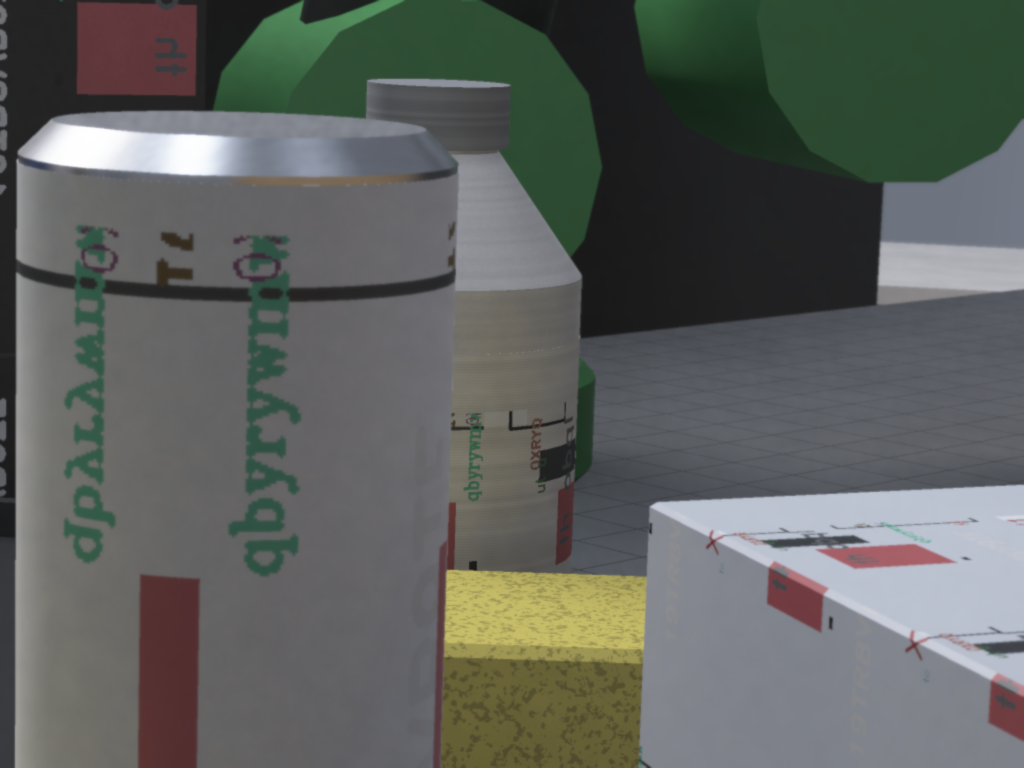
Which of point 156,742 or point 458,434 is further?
point 458,434

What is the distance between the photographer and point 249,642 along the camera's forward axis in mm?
301

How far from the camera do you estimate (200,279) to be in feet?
0.962

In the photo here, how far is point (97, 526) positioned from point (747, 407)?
64.7 centimetres

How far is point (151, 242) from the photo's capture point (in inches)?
11.56

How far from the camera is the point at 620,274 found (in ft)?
4.605

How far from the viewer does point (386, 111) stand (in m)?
0.538

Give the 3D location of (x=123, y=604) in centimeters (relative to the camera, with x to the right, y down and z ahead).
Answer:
(-4.5, 2.5, 30.1)

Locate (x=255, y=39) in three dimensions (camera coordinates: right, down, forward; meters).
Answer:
(-0.079, -0.107, 0.812)

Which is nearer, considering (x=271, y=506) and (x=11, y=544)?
(x=271, y=506)

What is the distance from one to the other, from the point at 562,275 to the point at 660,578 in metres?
0.166

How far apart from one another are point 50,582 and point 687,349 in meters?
0.773

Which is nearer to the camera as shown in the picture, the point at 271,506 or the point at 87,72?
the point at 271,506

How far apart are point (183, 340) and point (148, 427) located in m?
0.011

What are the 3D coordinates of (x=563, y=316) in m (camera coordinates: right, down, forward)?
(0.011, -0.014, 0.540)

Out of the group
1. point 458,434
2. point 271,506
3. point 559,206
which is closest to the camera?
point 271,506

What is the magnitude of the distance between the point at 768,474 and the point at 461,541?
296mm

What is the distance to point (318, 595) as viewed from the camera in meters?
0.302

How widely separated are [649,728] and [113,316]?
0.127m

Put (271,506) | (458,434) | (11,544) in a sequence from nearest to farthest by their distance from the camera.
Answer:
(271,506) < (458,434) < (11,544)

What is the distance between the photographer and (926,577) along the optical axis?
34.3 cm

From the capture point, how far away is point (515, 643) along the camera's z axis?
45.6 cm

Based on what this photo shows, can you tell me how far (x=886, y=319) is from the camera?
46.47 inches
